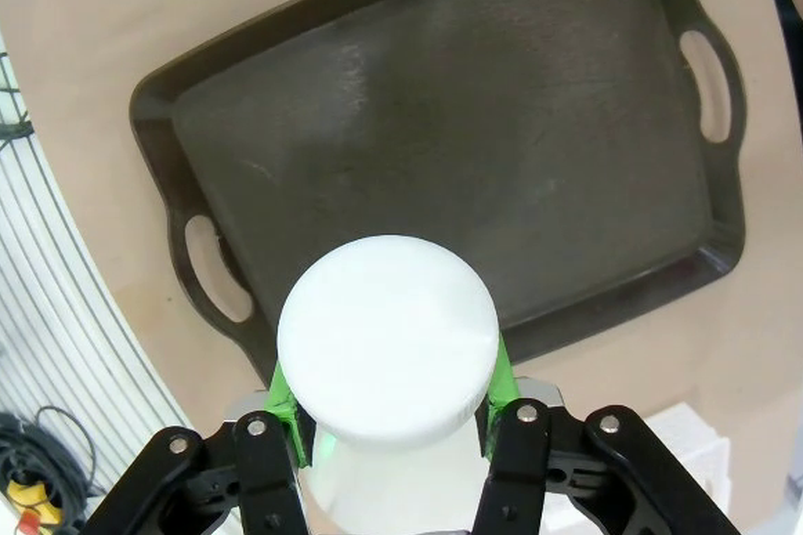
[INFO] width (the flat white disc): 5.0 centimetres
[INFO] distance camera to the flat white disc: 10.9 centimetres
